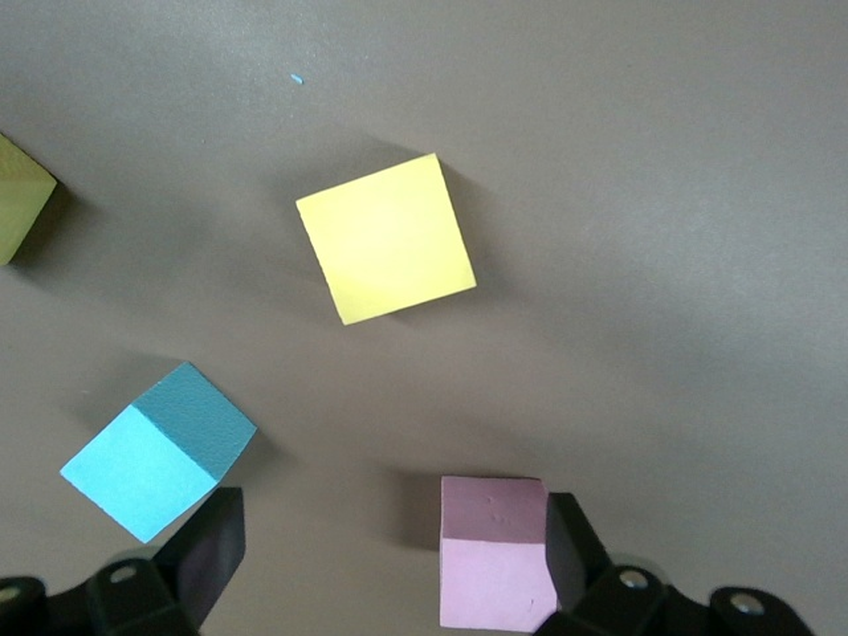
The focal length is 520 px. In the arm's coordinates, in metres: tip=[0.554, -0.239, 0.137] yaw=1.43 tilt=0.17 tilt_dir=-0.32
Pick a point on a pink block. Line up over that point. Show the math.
Pink block: pixel (497, 550)
Where the gripper would land: (417, 366)
Gap right in the picture: about 0.042 m
Gap up in the picture: about -0.083 m
Picture right, in the arm's axes = (cos(yaw), sin(yaw)) = (cos(1.43), sin(1.43)) = (0.140, 0.990)
Picture up, in the arm's axes = (-sin(yaw), cos(yaw)) = (-0.990, 0.140)
Move = gap right * picture right + gap up * picture up = 0.042 * (0.140, 0.990) + (-0.083) * (-0.990, 0.140) = (0.088, 0.030) m
New position = tip + move = (0.554, -0.239) + (0.088, 0.030) = (0.642, -0.209) m
Distance to move = sqrt(0.088^2 + 0.030^2) = 0.093 m
Already lined up (within 0.02 m)? 0.093 >= 0.02, so no
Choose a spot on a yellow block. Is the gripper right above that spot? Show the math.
Yellow block: pixel (384, 239)
Where the gripper would land: (417, 366)
Gap right in the picture: about -0.009 m
Gap up in the picture: about 0.080 m
Picture right, in the arm's axes = (cos(yaw), sin(yaw)) = (cos(1.43), sin(1.43)) = (0.140, 0.990)
Picture up, in the arm's axes = (-sin(yaw), cos(yaw)) = (-0.990, 0.140)
Move = gap right * picture right + gap up * picture up = -0.009 * (0.140, 0.990) + 0.080 * (-0.990, 0.140) = (-0.080, 0.002) m
New position = tip + move = (0.554, -0.239) + (-0.080, 0.002) = (0.474, -0.237) m
Distance to move = sqrt((-0.080)^2 + 0.002^2) = 0.080 m
Lined up (within 0.02 m)? 0.080 >= 0.02, so no
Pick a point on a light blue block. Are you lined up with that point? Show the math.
Light blue block: pixel (153, 452)
Where the gripper would land: (417, 366)
Gap right in the picture: about -0.134 m
Gap up in the picture: about -0.025 m
Picture right, in the arm's axes = (cos(yaw), sin(yaw)) = (cos(1.43), sin(1.43)) = (0.140, 0.990)
Picture up, in the arm's axes = (-sin(yaw), cos(yaw)) = (-0.990, 0.140)
Move = gap right * picture right + gap up * picture up = -0.134 * (0.140, 0.990) + (-0.025) * (-0.990, 0.140) = (0.006, -0.136) m
New position = tip + move = (0.554, -0.239) + (0.006, -0.136) = (0.560, -0.375) m
Distance to move = sqrt(0.006^2 + (-0.136)^2) = 0.136 m
Lined up (within 0.02 m)? 0.136 >= 0.02, so no
